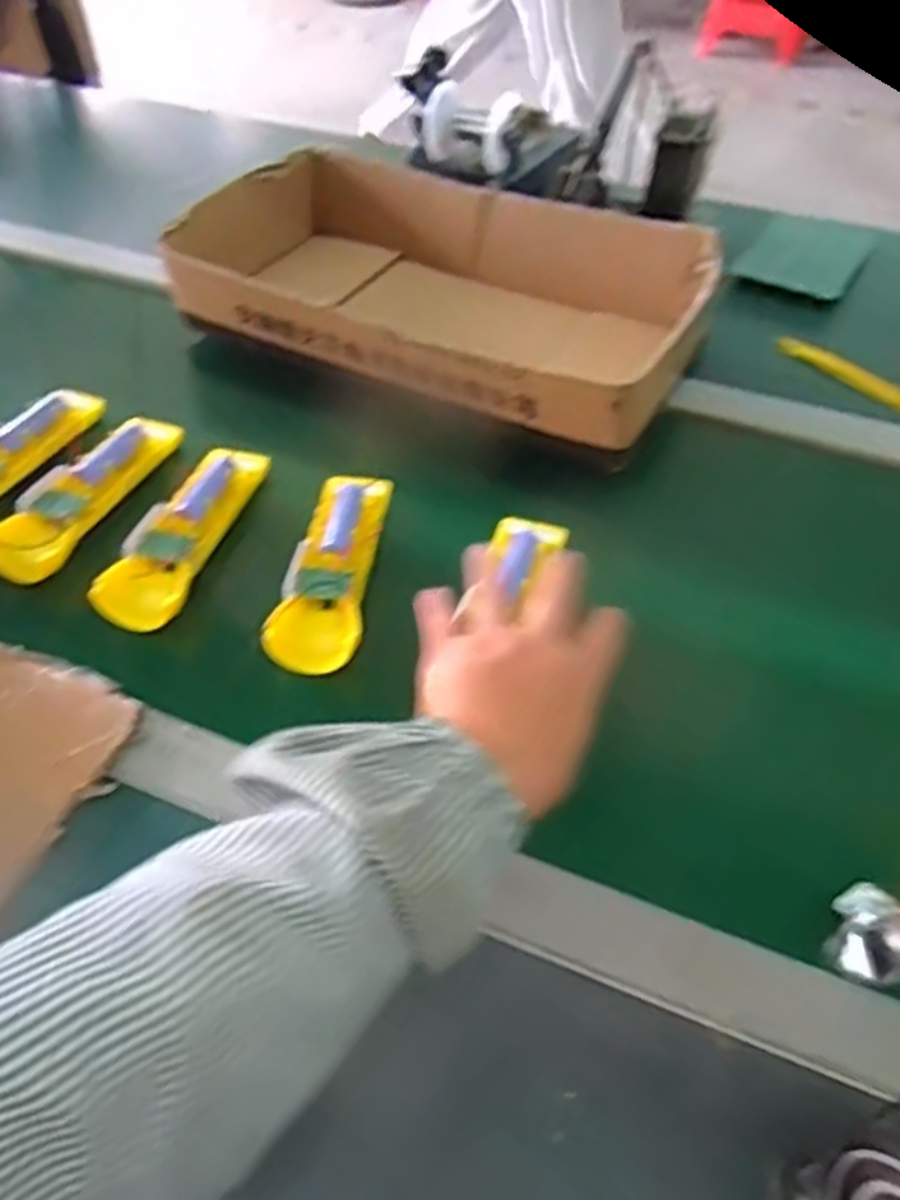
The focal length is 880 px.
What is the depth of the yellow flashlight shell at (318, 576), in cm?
55.3
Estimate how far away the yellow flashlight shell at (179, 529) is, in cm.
57.2
